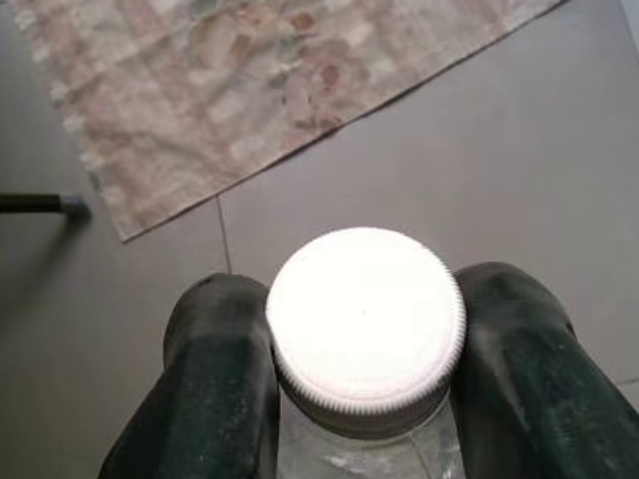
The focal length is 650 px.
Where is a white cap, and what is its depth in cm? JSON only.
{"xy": [365, 310], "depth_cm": 8.6}
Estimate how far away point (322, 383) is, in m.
0.08
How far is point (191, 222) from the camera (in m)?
0.73
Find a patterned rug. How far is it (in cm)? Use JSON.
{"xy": [206, 32], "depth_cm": 77.3}
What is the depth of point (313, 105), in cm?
74.7
